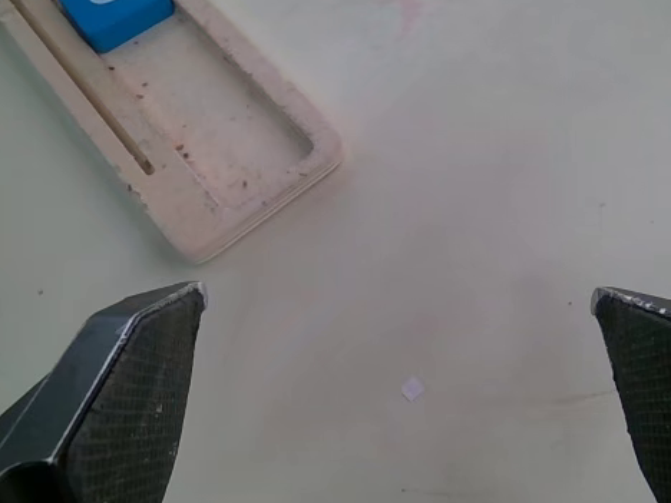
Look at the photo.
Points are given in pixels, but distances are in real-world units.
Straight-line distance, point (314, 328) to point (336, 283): 14 mm.
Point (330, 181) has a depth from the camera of 172 mm.
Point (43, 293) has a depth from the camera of 166 mm.
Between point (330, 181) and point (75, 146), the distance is 86 mm.
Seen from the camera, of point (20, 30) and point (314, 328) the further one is point (20, 30).
